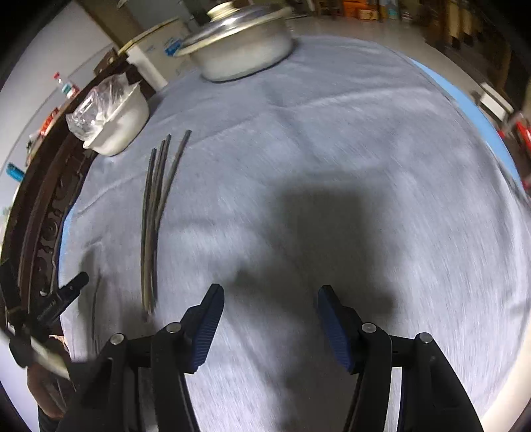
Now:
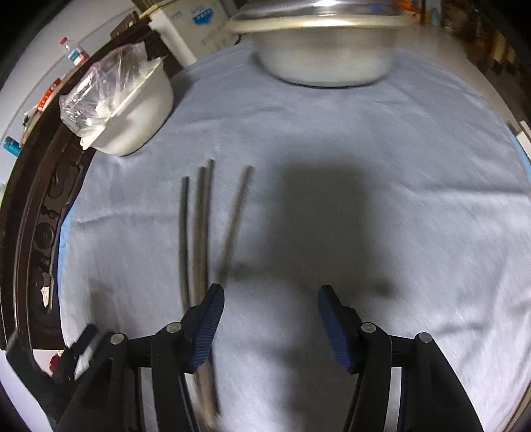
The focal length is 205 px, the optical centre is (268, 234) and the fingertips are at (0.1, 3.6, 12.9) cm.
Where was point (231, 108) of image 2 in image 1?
[183, 106]
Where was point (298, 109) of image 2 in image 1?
[222, 94]
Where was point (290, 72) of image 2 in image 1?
[216, 74]
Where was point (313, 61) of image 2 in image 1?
[228, 62]
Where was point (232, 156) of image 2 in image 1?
[181, 129]
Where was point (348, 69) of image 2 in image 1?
[250, 60]
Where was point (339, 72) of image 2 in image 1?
[245, 63]
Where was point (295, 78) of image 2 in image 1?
[220, 77]
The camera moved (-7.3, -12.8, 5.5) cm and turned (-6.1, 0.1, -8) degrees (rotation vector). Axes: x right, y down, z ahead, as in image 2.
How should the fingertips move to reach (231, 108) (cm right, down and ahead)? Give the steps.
In image 1: (183, 106)
Lens distortion: too large to triangulate
Estimated depth ~ 21.3 cm
Right of the camera ~ -4.5 cm
Down from the camera ~ -15.4 cm
Offset = (right, down, depth) - fingertips = (-4.5, -15.4, 21.3) - (0.1, 3.6, 12.9) = (-4.6, -19.0, 8.4) cm
Between the fingers? no
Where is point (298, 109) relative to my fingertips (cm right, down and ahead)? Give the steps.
In image 1: (222, 94)
Lens distortion: too large to triangulate
Estimated depth ~ 18.5 cm
Right of the camera ~ 3.1 cm
Down from the camera ~ -13.2 cm
Offset = (right, down, depth) - fingertips = (3.1, -13.2, 18.5) - (0.1, 3.6, 12.9) = (3.0, -16.8, 5.6) cm
Between the fingers? no
